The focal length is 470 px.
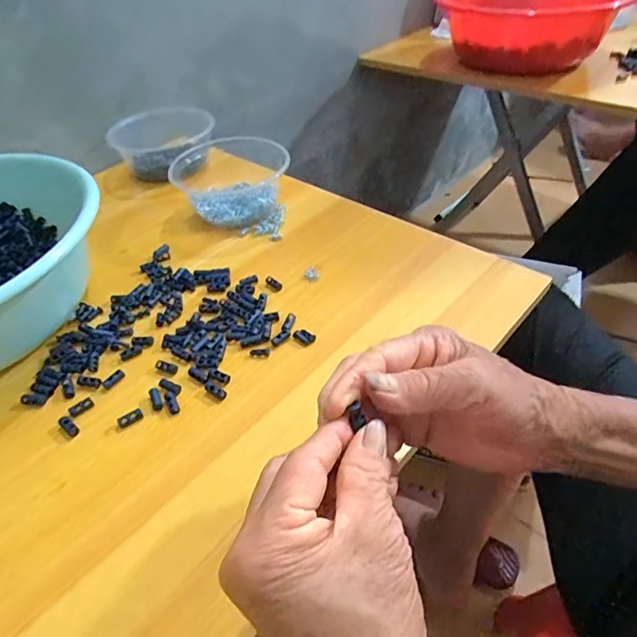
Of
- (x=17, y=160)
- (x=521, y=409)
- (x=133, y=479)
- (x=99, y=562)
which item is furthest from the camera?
(x=17, y=160)

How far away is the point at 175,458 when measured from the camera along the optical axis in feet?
1.10

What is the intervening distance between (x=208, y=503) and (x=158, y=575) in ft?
0.16

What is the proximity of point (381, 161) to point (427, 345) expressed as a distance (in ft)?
3.78

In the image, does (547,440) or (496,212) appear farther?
(496,212)

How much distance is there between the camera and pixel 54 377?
0.39 meters

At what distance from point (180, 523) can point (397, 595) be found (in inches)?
6.97

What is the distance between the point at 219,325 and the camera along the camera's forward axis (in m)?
0.42

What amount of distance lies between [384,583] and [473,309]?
31.7cm

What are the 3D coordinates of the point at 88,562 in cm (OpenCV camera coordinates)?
(-14.2, 15.1, 28.9)

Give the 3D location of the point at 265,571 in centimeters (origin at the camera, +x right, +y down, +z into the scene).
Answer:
(-1.9, 9.2, 17.0)

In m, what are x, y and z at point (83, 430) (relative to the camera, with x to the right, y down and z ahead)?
(-0.180, 0.085, 0.357)

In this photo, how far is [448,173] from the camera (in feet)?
4.93

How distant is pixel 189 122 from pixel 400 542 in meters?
0.64

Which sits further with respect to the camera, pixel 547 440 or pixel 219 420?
pixel 219 420

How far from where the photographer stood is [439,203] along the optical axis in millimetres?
1514

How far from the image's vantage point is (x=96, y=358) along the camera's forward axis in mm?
404

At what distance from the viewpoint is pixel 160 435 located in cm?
35.0

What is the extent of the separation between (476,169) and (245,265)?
130.4 cm

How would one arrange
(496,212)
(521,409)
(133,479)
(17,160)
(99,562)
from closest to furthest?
(521,409)
(99,562)
(133,479)
(17,160)
(496,212)

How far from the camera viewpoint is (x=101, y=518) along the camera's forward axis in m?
0.31

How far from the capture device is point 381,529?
188 mm

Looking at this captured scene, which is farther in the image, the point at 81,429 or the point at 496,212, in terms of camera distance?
the point at 496,212
